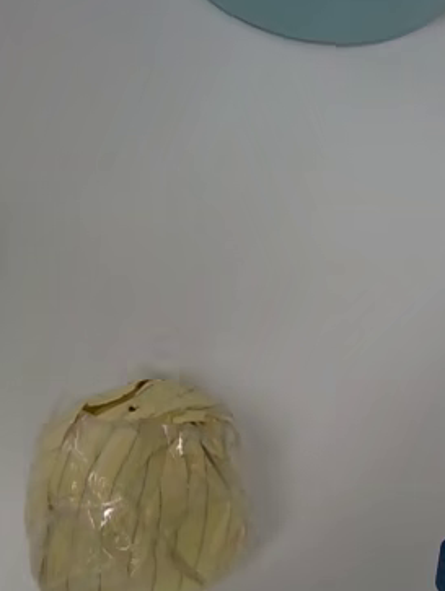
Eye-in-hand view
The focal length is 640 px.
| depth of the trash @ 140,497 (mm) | 147 |
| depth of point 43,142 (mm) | 248 |
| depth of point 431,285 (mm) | 242 |
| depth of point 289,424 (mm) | 218 |
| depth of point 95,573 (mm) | 144 |
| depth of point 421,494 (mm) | 213 |
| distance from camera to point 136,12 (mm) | 273 |
